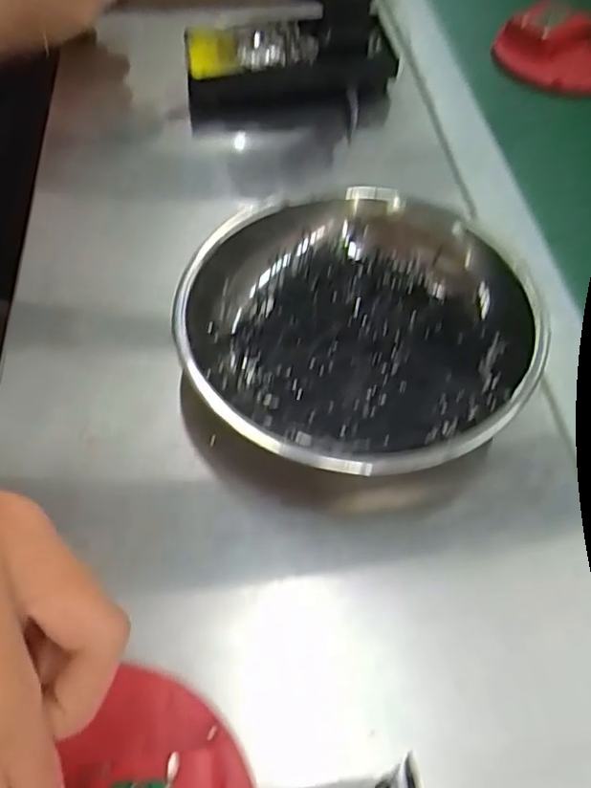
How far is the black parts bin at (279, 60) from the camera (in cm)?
51.6
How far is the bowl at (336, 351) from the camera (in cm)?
33.3
